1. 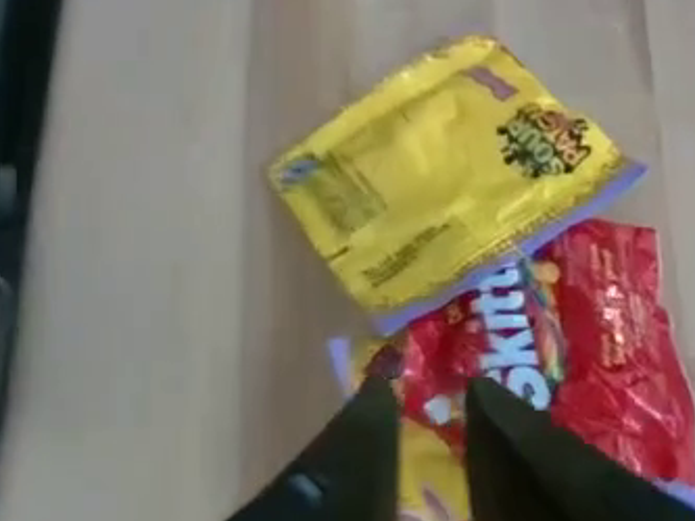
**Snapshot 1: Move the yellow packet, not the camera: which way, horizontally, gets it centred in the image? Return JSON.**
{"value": "left"}

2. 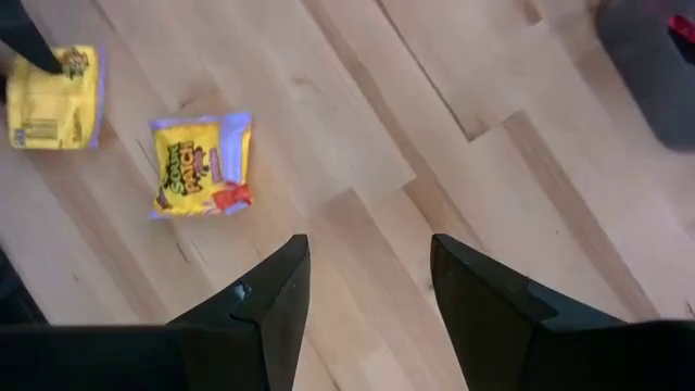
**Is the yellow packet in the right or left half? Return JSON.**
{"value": "left"}

